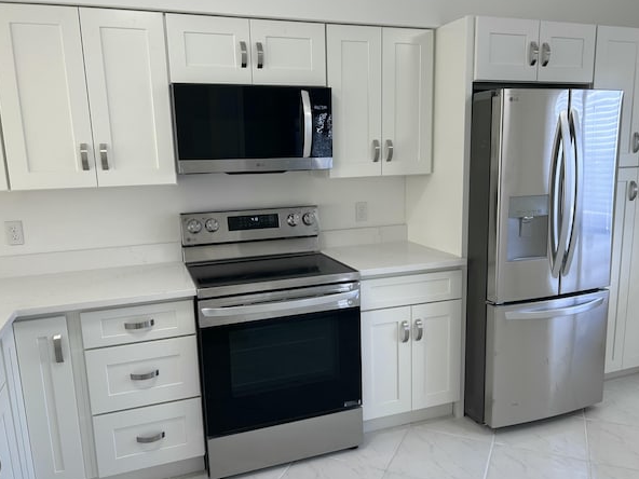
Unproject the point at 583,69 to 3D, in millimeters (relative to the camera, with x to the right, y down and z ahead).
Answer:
(1319, -850, 2592)

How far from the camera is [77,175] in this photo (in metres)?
2.19

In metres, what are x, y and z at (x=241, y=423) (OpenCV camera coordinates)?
(-0.33, 0.79, 2.22)

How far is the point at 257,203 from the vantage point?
2.74 meters

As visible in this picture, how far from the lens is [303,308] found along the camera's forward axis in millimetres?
2227

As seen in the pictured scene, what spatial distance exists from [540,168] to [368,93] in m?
0.88

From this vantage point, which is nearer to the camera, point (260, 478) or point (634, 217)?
point (260, 478)

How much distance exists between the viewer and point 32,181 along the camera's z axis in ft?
7.03

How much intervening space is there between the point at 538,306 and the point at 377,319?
77cm

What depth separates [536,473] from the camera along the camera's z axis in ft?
7.41

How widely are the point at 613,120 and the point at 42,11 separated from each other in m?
2.51

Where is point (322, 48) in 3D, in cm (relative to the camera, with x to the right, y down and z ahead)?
(1, -90, 245)

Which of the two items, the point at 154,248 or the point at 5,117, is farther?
the point at 154,248

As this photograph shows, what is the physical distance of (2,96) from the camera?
2.05m

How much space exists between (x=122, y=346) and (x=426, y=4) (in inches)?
85.2

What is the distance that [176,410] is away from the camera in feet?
7.15

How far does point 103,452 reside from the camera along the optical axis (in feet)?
6.92

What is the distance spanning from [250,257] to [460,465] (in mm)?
1398

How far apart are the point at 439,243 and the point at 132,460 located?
1774mm

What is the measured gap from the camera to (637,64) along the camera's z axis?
8.89 feet

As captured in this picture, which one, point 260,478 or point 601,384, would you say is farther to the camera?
point 601,384
